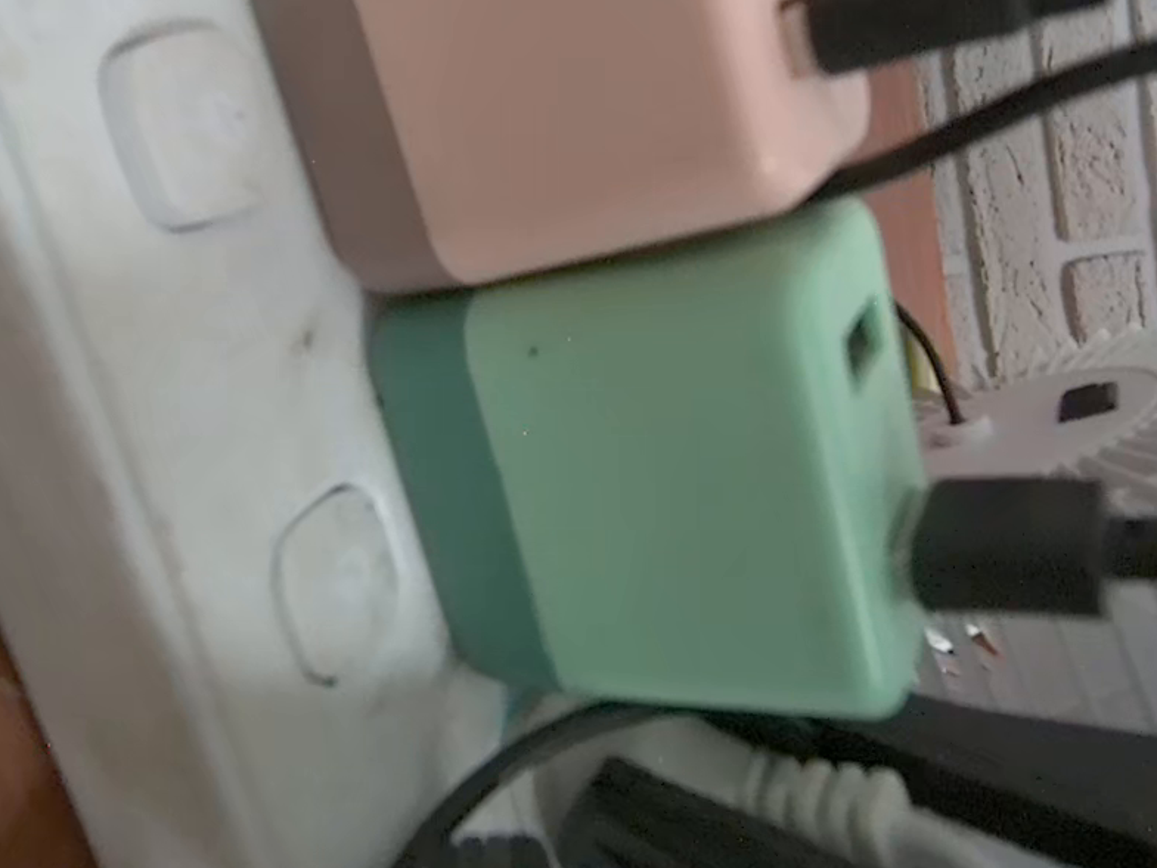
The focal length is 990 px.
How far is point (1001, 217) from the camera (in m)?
0.603
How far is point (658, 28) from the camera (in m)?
0.070
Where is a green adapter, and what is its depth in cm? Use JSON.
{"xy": [653, 419], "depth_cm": 8.2}
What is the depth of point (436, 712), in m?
0.099
